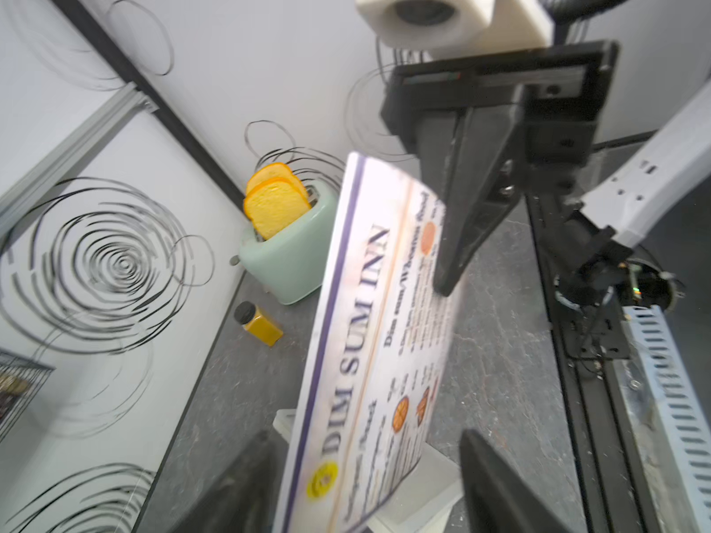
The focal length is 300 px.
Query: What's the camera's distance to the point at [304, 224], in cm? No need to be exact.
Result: About 57 cm.
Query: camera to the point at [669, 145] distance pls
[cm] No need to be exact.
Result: About 29 cm.
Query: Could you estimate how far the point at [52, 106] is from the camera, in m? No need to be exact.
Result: About 0.55 m.
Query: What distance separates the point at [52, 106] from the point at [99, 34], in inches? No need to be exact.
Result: About 7 in.
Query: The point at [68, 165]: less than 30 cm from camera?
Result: Nope.
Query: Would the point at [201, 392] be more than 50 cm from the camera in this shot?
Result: Yep.
